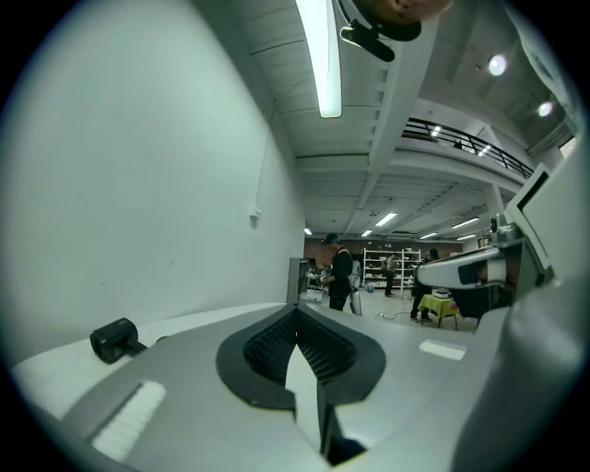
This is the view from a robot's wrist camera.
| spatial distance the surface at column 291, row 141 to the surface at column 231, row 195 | 158cm |
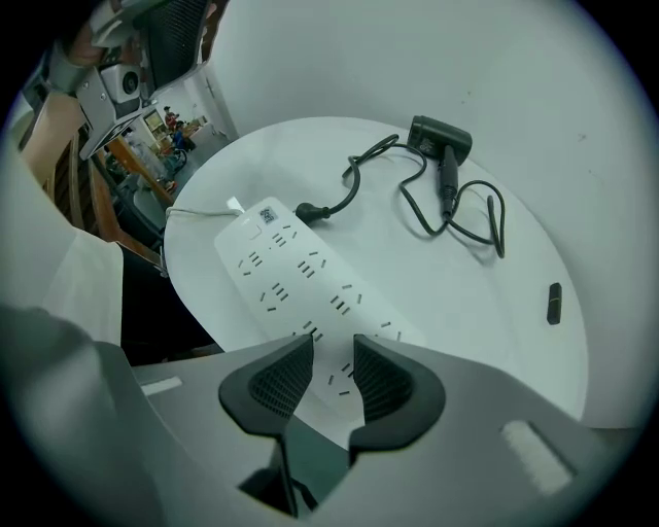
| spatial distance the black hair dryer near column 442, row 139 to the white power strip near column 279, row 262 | 33cm |
